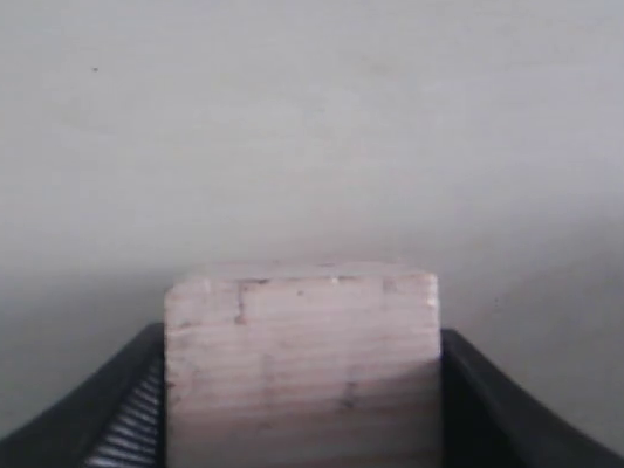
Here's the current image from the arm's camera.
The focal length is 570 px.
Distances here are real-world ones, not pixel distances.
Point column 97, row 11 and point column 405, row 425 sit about 14.6 cm from each other.
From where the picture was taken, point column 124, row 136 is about 17.2 cm away.
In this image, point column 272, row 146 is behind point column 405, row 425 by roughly 7.0 cm.
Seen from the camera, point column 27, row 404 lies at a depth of 17.8 cm.
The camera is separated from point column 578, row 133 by 16.5 cm.
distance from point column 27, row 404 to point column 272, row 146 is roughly 10.9 cm
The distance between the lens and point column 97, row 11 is 17.1 cm.
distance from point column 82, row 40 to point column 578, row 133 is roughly 14.8 cm
